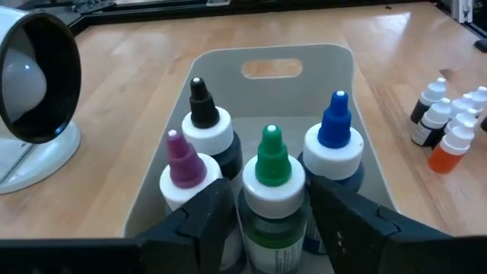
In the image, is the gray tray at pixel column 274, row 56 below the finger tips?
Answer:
no
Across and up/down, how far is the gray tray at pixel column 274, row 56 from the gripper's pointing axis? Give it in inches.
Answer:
right 0.6, up 2.0
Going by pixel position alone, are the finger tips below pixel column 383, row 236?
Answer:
no
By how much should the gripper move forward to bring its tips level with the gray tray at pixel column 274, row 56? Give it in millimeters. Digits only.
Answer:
146
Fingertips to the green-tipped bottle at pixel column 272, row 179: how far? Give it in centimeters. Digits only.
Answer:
1.2
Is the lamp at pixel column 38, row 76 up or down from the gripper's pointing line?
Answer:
up
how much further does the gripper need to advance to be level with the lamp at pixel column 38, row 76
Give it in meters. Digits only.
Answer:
0.126
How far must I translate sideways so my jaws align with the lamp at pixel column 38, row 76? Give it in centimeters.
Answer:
left 19.5
